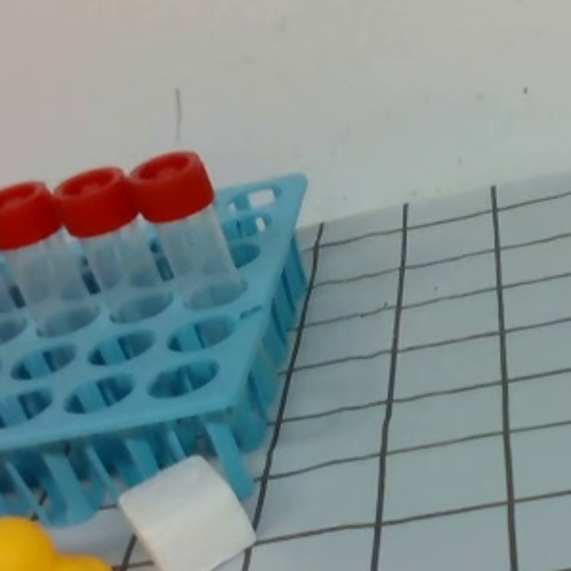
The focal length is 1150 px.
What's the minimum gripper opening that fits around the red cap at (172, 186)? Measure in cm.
It measures about 2.4 centimetres.
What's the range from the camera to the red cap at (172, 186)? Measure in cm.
36.8 centimetres, roughly.
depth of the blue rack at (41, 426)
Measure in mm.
That's 351 millimetres.
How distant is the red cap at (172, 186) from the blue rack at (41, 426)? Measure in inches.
They're about 3.4 inches apart.
